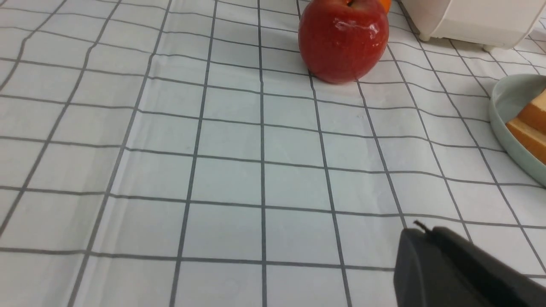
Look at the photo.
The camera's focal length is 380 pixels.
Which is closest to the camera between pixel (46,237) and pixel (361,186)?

pixel (46,237)

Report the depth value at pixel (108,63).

31.1cm

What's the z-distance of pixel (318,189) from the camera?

26.4cm

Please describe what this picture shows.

The picture shows a light surface with a dark grid pattern, with a red, rounded fruit, part of an orange item and a white object near the top, a pale dish holding food at the right, and a dark gripper part at the lower right.

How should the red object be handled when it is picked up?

It should be grasped gently around its sides so that it is neither bruised nor allowed to roll away.

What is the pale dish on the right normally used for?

It is normally used for holding or serving food.

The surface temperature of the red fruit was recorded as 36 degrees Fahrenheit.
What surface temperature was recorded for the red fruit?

The recorded surface temperature was 36 degrees Fahrenheit.

